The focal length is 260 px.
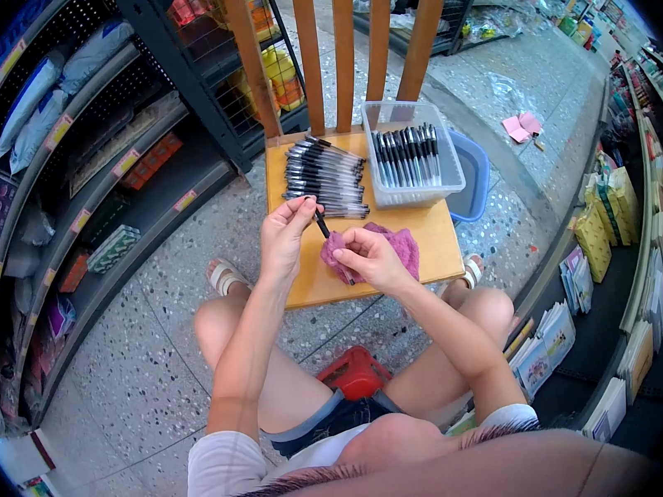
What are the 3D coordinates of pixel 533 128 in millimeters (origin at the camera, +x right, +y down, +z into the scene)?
(1081, -646, 921)

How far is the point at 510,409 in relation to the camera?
207mm

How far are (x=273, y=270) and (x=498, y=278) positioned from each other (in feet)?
2.942

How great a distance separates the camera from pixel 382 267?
0.335 m

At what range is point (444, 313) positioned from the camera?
32.8cm

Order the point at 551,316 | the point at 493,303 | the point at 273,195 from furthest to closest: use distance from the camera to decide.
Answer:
the point at 551,316
the point at 273,195
the point at 493,303

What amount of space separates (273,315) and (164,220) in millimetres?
666

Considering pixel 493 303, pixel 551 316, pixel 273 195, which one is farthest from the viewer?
pixel 551 316

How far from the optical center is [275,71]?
23.61 inches

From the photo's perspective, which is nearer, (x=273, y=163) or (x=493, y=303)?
(x=493, y=303)

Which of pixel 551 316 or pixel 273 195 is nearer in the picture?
pixel 273 195

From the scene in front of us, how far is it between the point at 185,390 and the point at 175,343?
194mm

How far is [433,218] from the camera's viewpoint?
485 mm

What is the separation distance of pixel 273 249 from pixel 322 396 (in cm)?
35.3

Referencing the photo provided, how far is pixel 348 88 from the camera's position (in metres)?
0.400

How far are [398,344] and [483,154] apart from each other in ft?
2.545

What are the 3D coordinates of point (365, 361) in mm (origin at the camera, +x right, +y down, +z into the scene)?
(102, 336, 703)

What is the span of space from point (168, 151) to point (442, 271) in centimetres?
93.6

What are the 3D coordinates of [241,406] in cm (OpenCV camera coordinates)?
(-12.8, 22.5, 29.5)

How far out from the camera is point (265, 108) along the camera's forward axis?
0.434m

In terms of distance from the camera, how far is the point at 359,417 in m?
0.423

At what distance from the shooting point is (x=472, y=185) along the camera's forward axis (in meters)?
0.859
